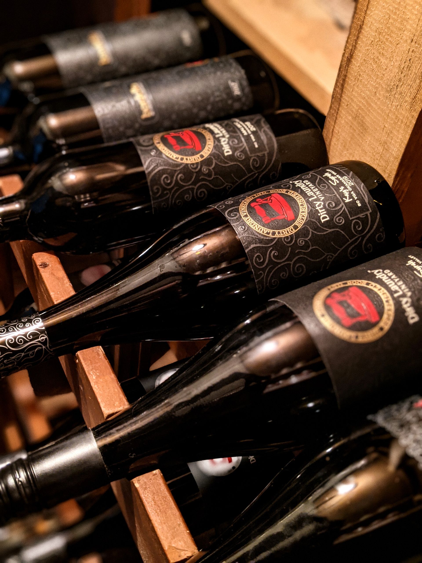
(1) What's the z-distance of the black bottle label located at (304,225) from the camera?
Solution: 0.484 m
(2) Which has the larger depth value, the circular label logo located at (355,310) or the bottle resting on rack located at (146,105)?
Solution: the bottle resting on rack
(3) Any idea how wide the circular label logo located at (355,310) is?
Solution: 0.044 m
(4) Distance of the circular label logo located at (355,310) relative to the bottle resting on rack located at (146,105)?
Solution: 0.266 m
